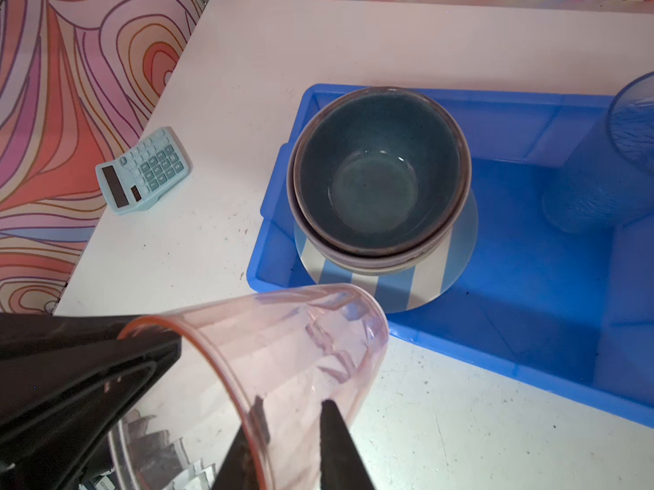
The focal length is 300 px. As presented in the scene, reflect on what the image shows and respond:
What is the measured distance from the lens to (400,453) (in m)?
0.338

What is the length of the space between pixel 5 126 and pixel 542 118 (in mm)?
714

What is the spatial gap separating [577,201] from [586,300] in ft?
0.333

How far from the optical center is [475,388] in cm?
34.2

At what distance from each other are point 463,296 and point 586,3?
0.406 metres

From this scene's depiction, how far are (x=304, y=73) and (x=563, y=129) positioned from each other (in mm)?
359

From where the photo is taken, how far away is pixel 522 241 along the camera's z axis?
366 mm

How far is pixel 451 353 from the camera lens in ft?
0.873

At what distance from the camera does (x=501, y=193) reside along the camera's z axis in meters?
0.384

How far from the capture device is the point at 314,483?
89 millimetres

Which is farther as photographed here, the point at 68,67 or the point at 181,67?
the point at 181,67

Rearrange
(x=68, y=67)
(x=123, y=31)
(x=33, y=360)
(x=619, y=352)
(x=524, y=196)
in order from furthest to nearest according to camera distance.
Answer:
(x=123, y=31)
(x=68, y=67)
(x=524, y=196)
(x=619, y=352)
(x=33, y=360)

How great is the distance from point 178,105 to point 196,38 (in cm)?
14.7

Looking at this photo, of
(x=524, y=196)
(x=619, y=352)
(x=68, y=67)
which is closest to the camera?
(x=619, y=352)

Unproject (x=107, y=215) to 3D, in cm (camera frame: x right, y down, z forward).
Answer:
(-41.3, -5.1, 51.5)

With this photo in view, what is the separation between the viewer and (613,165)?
0.249m

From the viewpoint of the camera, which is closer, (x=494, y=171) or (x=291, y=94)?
(x=494, y=171)

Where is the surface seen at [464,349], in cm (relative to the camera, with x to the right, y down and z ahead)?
(11.2, 8.2, 26.4)

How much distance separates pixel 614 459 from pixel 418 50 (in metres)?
0.496

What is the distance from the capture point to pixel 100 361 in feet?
0.286

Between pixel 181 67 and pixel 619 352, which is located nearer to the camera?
pixel 619 352

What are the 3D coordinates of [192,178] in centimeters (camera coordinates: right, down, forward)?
(-23.5, -10.8, 49.3)

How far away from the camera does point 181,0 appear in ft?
2.001
